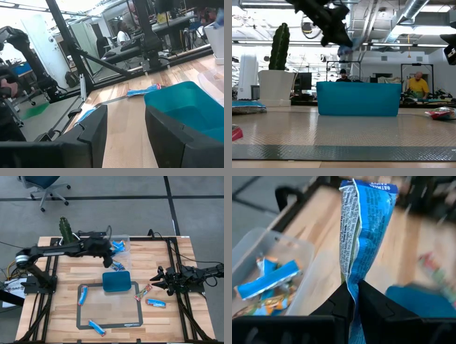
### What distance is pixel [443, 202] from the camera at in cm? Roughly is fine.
47 centimeters.

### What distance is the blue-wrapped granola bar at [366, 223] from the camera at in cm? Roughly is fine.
8 centimeters.

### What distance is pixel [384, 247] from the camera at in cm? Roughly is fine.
41 centimeters.

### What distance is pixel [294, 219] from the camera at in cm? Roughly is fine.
44 centimeters.

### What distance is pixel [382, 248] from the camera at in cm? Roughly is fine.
41 centimeters.

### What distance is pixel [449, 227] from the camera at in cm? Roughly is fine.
48 centimeters.

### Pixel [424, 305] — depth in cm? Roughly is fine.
29 centimeters.

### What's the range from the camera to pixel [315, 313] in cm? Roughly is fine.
6 centimeters.

